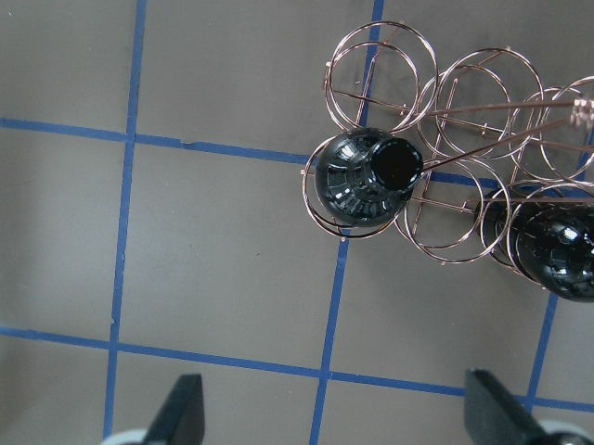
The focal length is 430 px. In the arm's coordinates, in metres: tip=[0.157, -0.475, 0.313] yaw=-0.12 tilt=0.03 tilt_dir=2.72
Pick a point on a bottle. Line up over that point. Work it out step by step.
Bottle: pixel (368, 169)
Where the gripper would land: (320, 251)
Offset right in the image ≈ 0.022 m
Offset up in the image ≈ 0.080 m
Image right, in the arm's axes = (cos(yaw), sin(yaw)) = (cos(-0.12), sin(-0.12)) = (0.993, -0.120)
Image up, in the arm's axes = (-sin(yaw), cos(yaw)) = (0.120, 0.993)
Move = offset right × image right + offset up × image up = 0.022 × (0.993, -0.120) + 0.080 × (0.120, 0.993) = (0.031, 0.077) m
New position = tip + move = (0.157, -0.475) + (0.031, 0.077) = (0.188, -0.398) m
Distance to move = √(0.031² + 0.077²) = 0.083 m
Already lined up (within 0.02 m)? 0.083 ≥ 0.02, so no
